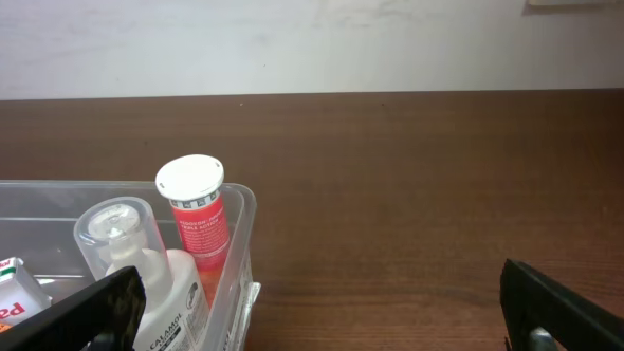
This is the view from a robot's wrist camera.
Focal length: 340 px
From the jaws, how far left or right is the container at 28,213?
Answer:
Left: 210 mm.
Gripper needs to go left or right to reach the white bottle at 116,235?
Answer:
Left.
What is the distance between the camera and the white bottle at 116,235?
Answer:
172 mm.
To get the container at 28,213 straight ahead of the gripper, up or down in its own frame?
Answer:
Down.
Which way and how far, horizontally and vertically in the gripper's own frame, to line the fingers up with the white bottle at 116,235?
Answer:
Left: 97 mm; down: 35 mm.
